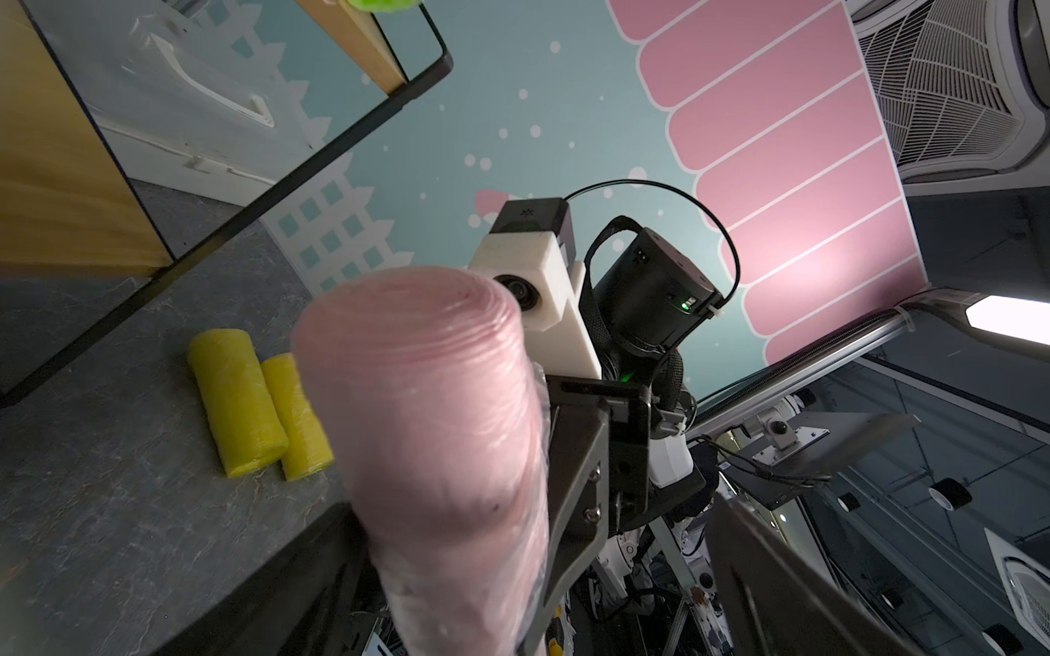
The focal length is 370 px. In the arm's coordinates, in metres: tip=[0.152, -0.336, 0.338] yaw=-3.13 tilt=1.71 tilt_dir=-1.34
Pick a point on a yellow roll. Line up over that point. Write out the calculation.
Yellow roll: at (249, 438)
Where the gripper would land: (404, 602)
Error right in the image ≈ -0.058 m
Error up in the image ≈ 0.225 m
Image right, in the arm's axes = (cos(yaw), sin(yaw)) = (cos(-3.13), sin(-3.13)) = (-1.000, -0.012)
Image up, in the arm's axes = (-sin(yaw), cos(yaw)) = (0.012, -1.000)
Move = error right * image right + error up * image up = -0.058 * (-1.000, -0.012) + 0.225 * (0.012, -1.000) = (0.061, -0.224) m
Goal = tip + move = (0.152, -0.336) + (0.061, -0.224) = (0.213, -0.560) m
Length of the move = sqrt(0.061^2 + (-0.224)^2) = 0.232 m
Lined up to begin with (within 0.02 m)? 0.232 >= 0.02, so no
